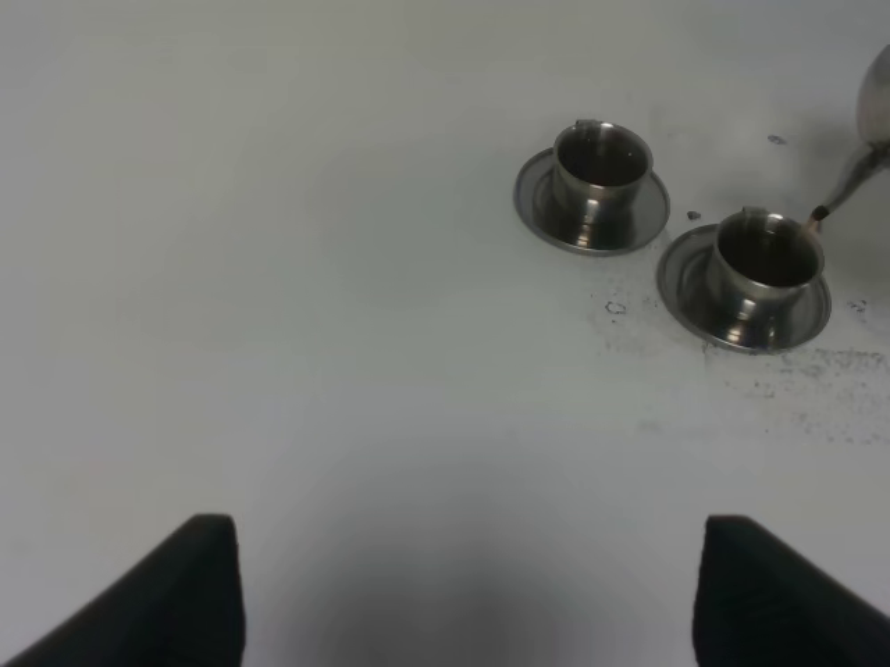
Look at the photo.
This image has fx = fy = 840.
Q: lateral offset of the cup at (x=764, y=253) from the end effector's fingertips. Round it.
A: Right: 17 cm.
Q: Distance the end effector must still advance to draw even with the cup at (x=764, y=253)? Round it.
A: 34 cm.
